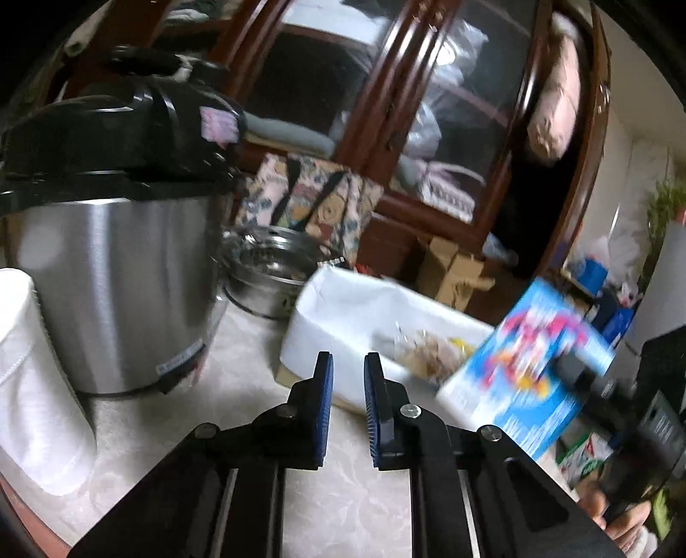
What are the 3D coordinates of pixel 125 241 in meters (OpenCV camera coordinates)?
(-0.125, -0.029, 0.108)

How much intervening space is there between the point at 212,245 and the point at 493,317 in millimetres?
832

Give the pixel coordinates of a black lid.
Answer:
[85, 139]

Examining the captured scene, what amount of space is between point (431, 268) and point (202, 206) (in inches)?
21.30

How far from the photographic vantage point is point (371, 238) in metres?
0.636

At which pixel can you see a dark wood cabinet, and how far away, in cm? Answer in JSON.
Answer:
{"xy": [385, 107], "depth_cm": 49.5}

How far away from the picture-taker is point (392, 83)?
46.7 cm

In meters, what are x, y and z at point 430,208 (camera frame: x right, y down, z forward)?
(0.208, -0.210, 0.619)

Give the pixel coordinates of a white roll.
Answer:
(34,378)

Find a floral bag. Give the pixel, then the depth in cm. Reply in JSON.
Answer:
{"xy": [308, 201], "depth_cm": 47.4}

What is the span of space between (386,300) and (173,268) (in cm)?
24.2

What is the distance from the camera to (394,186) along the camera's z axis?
2.009 feet

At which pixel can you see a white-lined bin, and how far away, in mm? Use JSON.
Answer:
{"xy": [364, 321], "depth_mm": 334}

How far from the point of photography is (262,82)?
45.6 cm

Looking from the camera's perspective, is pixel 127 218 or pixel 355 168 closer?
pixel 127 218

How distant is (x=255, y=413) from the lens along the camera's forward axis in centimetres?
21.5

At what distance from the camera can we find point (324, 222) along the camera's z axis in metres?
0.483

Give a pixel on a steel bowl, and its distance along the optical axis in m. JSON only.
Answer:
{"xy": [265, 275], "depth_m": 0.296}

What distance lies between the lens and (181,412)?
0.181m

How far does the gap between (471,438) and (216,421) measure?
0.209 m

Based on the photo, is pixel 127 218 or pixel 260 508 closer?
pixel 260 508

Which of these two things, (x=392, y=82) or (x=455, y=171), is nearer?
(x=392, y=82)

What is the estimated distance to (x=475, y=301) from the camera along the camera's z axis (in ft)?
2.384
